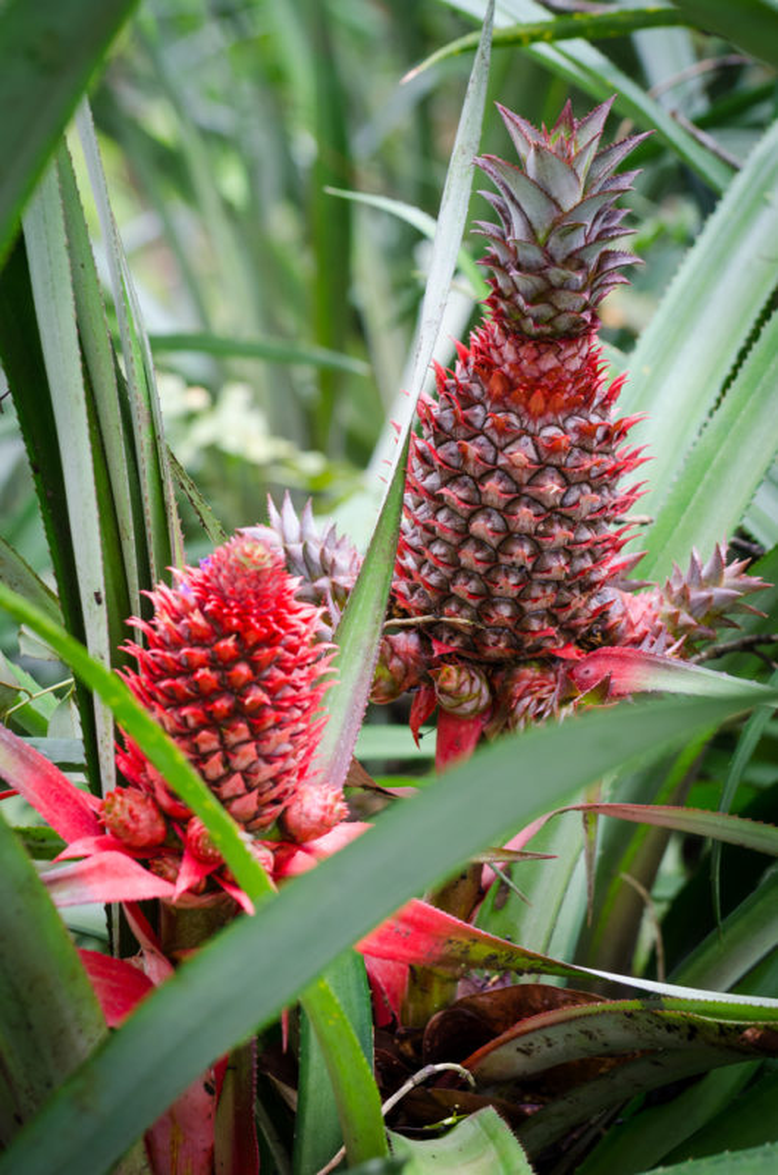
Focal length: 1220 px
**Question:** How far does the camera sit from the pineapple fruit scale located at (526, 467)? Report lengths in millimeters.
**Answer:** Roughly 499 millimeters

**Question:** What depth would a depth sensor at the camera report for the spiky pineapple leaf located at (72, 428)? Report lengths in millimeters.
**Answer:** Roughly 483 millimeters

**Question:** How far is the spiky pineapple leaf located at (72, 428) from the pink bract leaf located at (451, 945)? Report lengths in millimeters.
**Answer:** Roughly 246 millimeters

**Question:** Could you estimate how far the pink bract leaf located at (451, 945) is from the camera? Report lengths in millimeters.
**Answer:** Roughly 440 millimeters

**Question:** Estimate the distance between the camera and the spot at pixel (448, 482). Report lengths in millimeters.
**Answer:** Roughly 519 millimeters

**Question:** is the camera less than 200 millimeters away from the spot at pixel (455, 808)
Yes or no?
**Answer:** No

